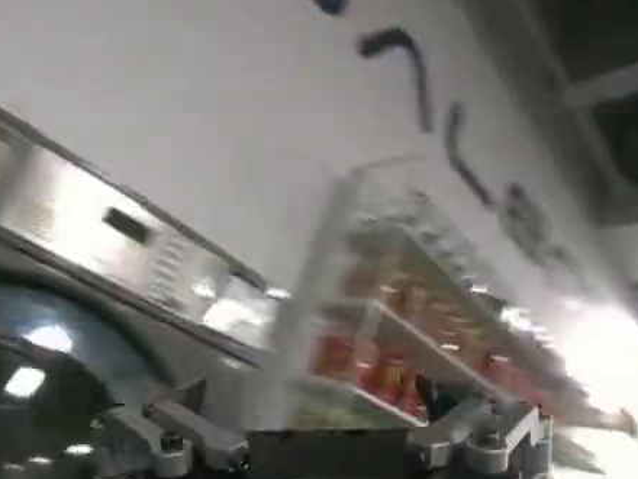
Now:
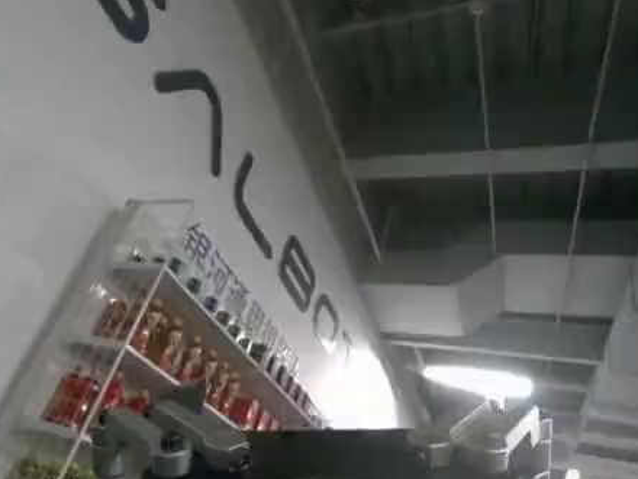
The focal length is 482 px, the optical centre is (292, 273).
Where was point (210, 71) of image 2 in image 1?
[408, 26]
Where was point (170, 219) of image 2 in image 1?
[394, 181]
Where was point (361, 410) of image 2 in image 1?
[616, 372]
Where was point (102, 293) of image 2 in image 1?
[342, 257]
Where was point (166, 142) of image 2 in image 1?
[376, 107]
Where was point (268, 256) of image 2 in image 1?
[490, 208]
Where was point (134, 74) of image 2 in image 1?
[337, 45]
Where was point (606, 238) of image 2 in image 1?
out of view
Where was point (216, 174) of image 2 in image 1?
[427, 131]
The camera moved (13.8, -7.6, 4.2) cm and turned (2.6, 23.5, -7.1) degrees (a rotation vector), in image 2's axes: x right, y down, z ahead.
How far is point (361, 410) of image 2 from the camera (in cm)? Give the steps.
In image 1: (616, 372)
Lens distortion: small
Without the rotation = (616, 372) rotated by (-2.6, -23.5, 7.1) degrees = (370, 401)
Parallax in x = 370 − 361 = 9 px, too small to triangulate
Depth by eye ≈ 539.1 cm
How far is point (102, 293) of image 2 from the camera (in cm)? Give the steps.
In image 1: (342, 257)
Lens distortion: small
Without the rotation = (342, 257) rotated by (-2.6, -23.5, 7.1) degrees = (140, 273)
Parallax in x = 140 − 102 = 38 px
Pixels from centre = 140 − 292 = -152 px
Depth = (focal length × move right − pixels from centre × move ahead) / parallax = (482 × 13.8 − (-152) × 4.2) / 38 = (6651.6 − (-638.4)) / 38 = 7290 / 38 = 191.8 cm
